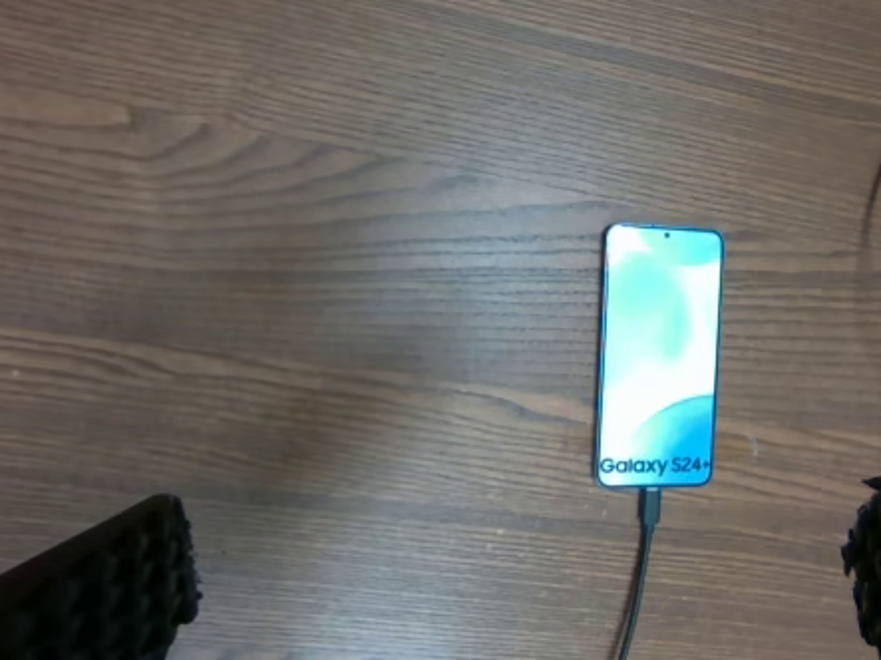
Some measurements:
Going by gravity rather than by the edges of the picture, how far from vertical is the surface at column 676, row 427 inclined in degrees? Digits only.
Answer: 88
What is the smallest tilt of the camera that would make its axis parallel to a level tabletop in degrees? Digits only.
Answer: 83
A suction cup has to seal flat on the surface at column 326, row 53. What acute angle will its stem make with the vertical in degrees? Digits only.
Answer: 0
